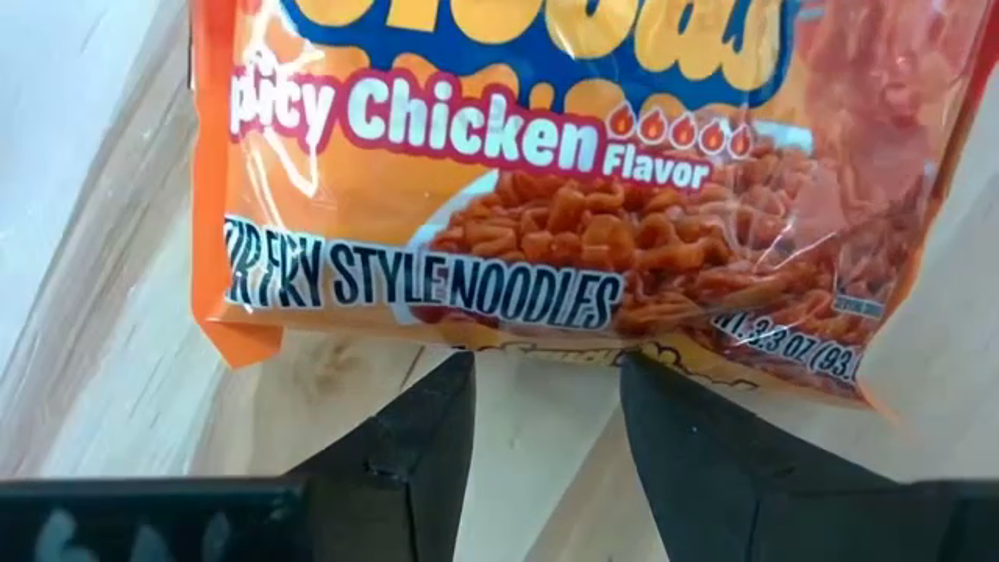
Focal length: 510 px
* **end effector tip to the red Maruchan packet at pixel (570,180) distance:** 5 cm
